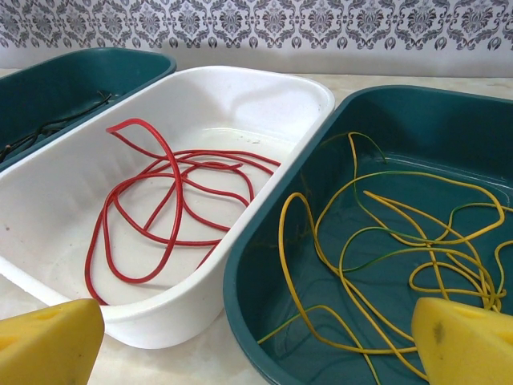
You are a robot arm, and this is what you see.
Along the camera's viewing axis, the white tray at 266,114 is 12.2 in out.
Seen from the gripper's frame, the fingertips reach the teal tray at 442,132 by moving 5.9 in to the right, 0.4 in up and 7.0 in forward.
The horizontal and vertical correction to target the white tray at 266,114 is 0.4 in to the right and 0.4 in up.
